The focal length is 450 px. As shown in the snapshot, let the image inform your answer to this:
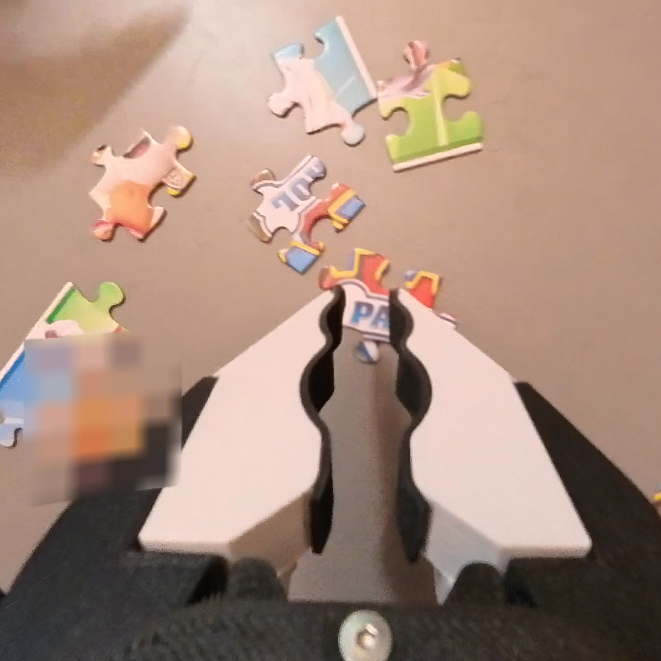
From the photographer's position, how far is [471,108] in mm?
177

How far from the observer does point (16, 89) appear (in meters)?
0.214

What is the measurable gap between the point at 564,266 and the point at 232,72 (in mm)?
161

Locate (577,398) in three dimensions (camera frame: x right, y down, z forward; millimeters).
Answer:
(97, 26, 165)

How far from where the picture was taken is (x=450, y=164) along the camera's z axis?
178 millimetres

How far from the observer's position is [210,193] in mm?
197

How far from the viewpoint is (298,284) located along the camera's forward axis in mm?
188

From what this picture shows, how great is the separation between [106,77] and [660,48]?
23.1 centimetres

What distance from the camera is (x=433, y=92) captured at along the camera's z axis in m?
0.179

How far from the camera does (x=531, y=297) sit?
170 millimetres

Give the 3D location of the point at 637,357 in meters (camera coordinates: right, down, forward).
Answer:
(0.119, 0.010, 0.161)

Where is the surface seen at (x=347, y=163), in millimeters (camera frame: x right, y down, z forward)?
(9, -70, 186)

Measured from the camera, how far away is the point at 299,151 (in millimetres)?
190

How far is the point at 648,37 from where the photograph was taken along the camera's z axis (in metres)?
0.164
